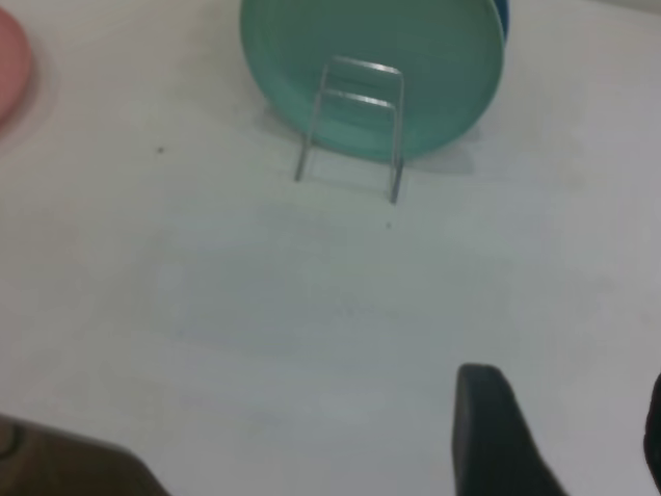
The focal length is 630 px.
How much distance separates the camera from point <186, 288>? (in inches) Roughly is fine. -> approximately 19 in
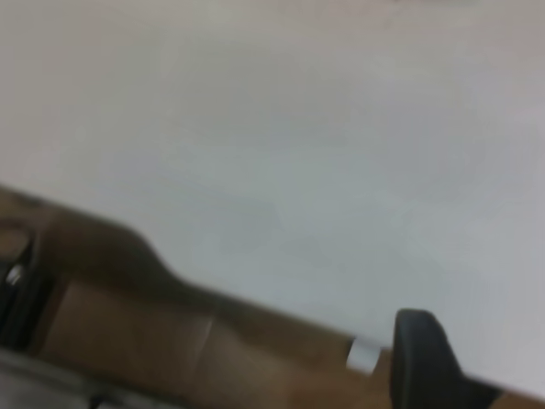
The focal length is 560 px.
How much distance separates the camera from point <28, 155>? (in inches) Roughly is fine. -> approximately 17 in
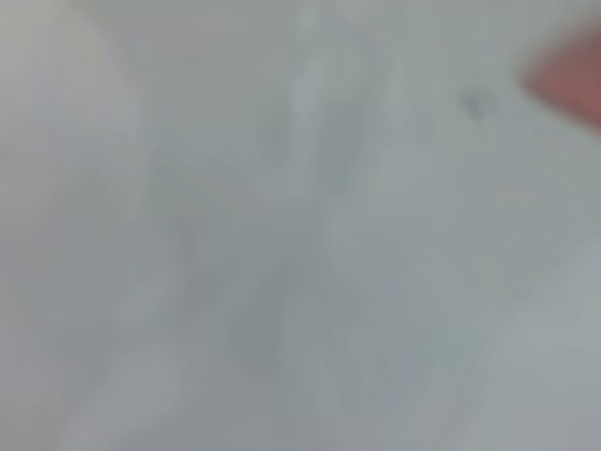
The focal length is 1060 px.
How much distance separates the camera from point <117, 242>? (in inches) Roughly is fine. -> approximately 18 in
